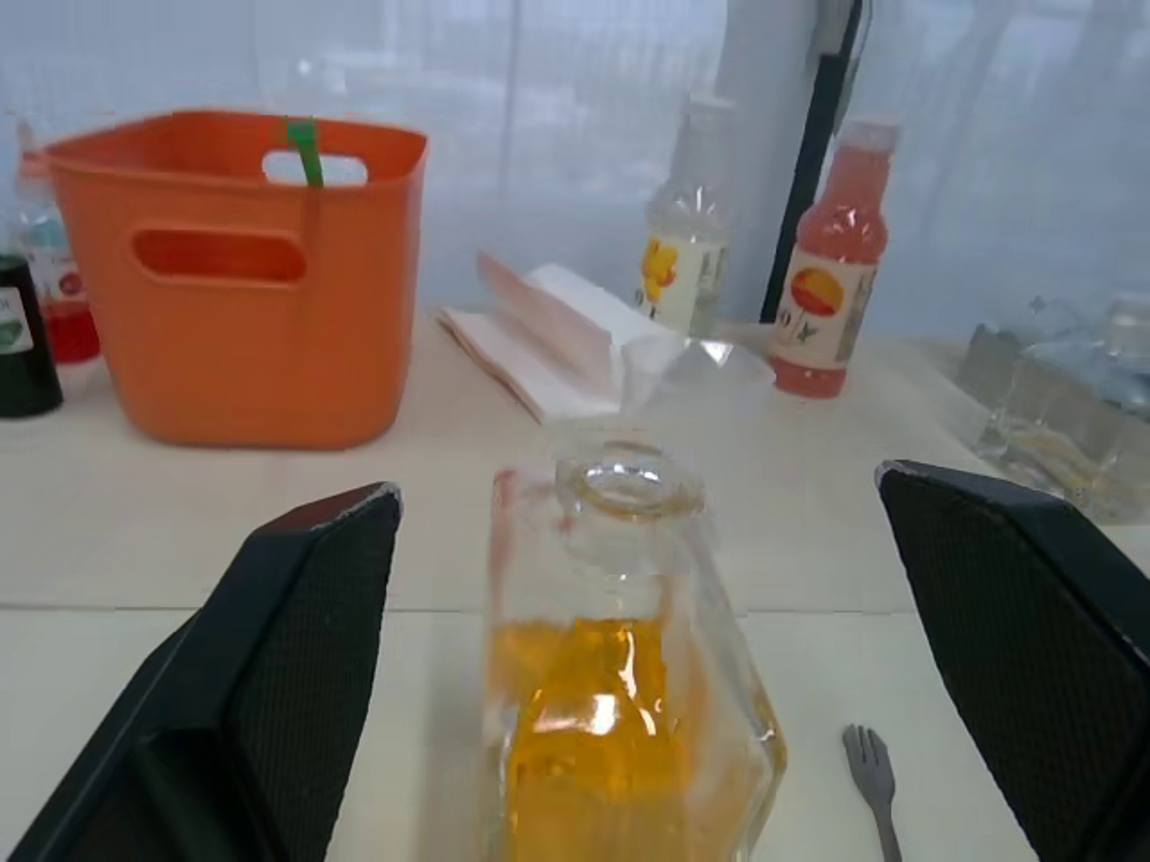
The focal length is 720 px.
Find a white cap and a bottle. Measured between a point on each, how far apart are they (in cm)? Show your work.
White cap: at (875, 135), depth ≈ 47.7 cm
Bottle: at (840, 243), depth ≈ 49.4 cm
Gap in the image plane ≈ 7.1 cm
Depth gap = 49.4 − 47.7 = 1.7 cm
Straight-line distance = √(gap in the image plane² + depth gap²) = √(7.1² + 1.7²) = 7.3 cm
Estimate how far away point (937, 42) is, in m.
0.719
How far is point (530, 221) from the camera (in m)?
0.748
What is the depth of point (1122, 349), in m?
0.407
